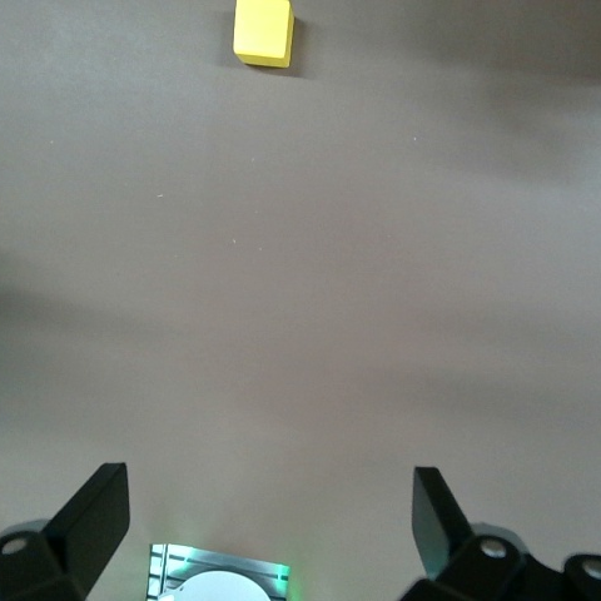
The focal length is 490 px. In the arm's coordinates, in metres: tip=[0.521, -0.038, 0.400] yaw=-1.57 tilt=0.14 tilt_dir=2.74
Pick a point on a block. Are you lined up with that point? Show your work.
Block: pixel (264, 33)
Where the gripper would land: (314, 267)
Offset right in the image ≈ -0.042 m
Offset up in the image ≈ 0.232 m
Image right, in the arm's axes = (cos(yaw), sin(yaw)) = (cos(-1.57), sin(-1.57)) = (0.001, -1.000)
Image up, in the arm's axes = (-sin(yaw), cos(yaw)) = (1.000, 0.001)
Move = offset right × image right + offset up × image up = -0.042 × (0.001, -1.000) + 0.232 × (1.000, 0.001) = (0.232, 0.042) m
Target = tip + move = (0.521, -0.038) + (0.232, 0.042) = (0.753, 0.004) m
Distance to move = √(0.232² + 0.042²) = 0.236 m
Lined up (within 0.02 m)? 0.236 ≥ 0.02, so no
